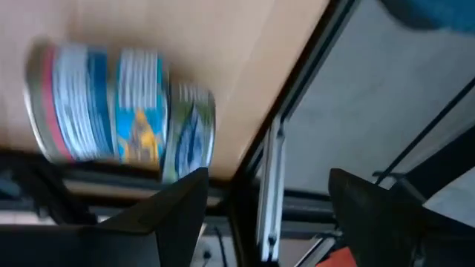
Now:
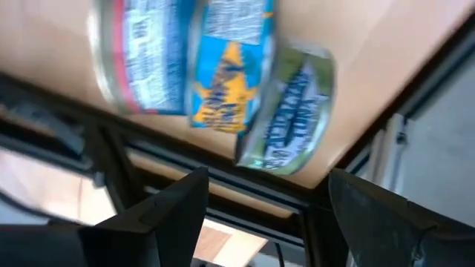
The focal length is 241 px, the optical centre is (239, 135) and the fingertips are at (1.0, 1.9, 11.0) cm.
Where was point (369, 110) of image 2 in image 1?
[257, 117]
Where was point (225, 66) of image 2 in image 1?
[136, 125]
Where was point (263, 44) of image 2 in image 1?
[161, 105]
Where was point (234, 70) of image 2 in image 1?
[143, 126]
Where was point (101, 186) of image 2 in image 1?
[46, 218]
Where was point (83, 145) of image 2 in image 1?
[19, 188]
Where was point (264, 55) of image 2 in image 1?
[162, 113]
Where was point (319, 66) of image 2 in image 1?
[203, 108]
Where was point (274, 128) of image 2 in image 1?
[179, 154]
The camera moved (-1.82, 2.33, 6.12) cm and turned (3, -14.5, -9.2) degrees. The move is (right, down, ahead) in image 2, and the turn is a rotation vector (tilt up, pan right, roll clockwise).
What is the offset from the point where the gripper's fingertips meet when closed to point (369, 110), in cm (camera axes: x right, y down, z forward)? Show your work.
In image 1: (257, 117)
Lens distortion: small
With the camera's turn undone = (257, 117) rotated by (-3, 14.5, 9.2) degrees = (322, 137)
Parallax in x = 322 - 369 = -47 px
Pixels from centre = 322 - 239 = 83 px
Depth = (focal length · move right - pixels from centre · move ahead) / parallax = (241 · (-1.82) - 83 · 6.12) / (-47) = (-438.62 - 507.96) / (-47) = -946.58 / (-47) = 20.1 cm
Right of the camera ≈ 11.0 cm
Down from the camera ≈ -2.2 cm
From the fingertips = (right, down, depth) - fingertips = (11.0, -2.2, 20.1) - (1.0, 1.9, 11.0) = (10.0, -4.1, 9.1) cm
If I closed now, would that point be between the fingertips? no
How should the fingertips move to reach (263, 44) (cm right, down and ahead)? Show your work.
In image 1: (161, 105)
Lens distortion: small
With the camera's turn undone = (161, 105) rotated by (-3, 14.5, 9.2) degrees = (229, 112)
Parallax in y = 112 - 44 = 68 px
Pixels from centre = 112 - 135 = -23 px
Depth = (focal length · move down - pixels from centre · move ahead) / parallax = (241 · 2.33 - (-23) · 6.12) / 68 = (561.53 - (-140.76)) / 68 = 702.29 / 68 = 10.3 cm
Right of the camera = (x - centre x) · depth / focal length = (263 - 239) · 10.3 / 241 = 1.0 cm
Down from the camera = (y - centre y) · depth / focal length = (44 - 135) · 10.3 / 241 = -3.9 cm
From the fingertips = (right, down, depth) - fingertips = (1.0, -3.9, 10.3) - (1.0, 1.9, 11.0) = (0.0, -5.8, -0.7) cm
If I closed now, would that point be between the fingertips? no
